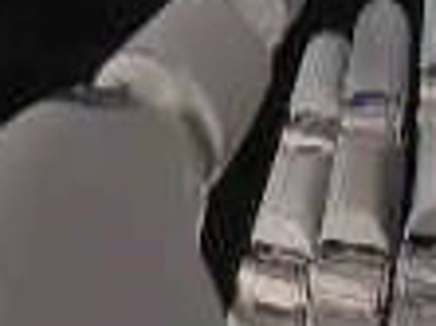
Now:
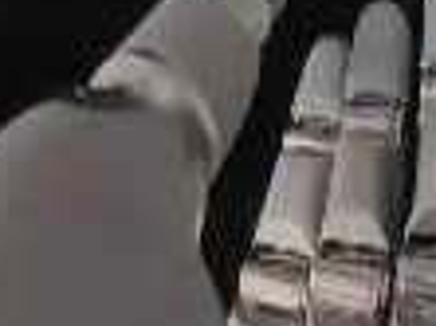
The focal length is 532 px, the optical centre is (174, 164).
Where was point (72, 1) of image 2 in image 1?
[74, 41]
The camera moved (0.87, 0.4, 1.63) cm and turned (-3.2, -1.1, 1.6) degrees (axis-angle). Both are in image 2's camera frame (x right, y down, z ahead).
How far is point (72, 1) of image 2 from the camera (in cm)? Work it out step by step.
Match in image 1: (74, 41)
Lens distortion: too large to triangulate
Depth ≈ 71.7 cm
